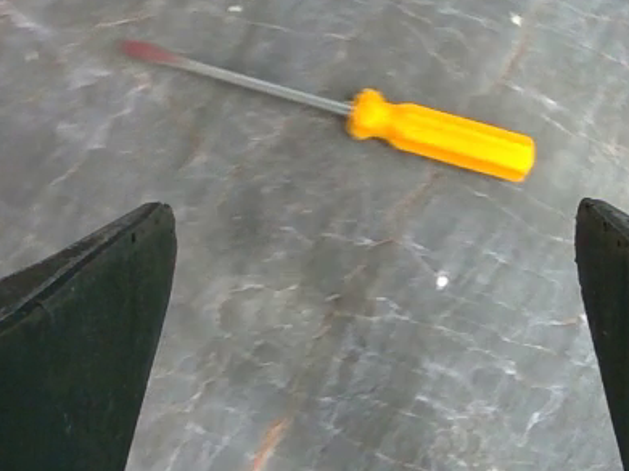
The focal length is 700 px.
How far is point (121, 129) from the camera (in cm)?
26.4
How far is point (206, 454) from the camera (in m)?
0.262
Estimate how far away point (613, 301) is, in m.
0.124
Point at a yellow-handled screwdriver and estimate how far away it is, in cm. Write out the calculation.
Pixel: (423, 131)
Edge pixels: (123, 41), (531, 164)
Apparent size = √((531 − 123)² + (164 − 41)²) = 426 px
Physical size ≈ 16.0 cm
Depth = focal length × physical size / apparent size = 700 × 16.0 / 426 = 26.3 cm
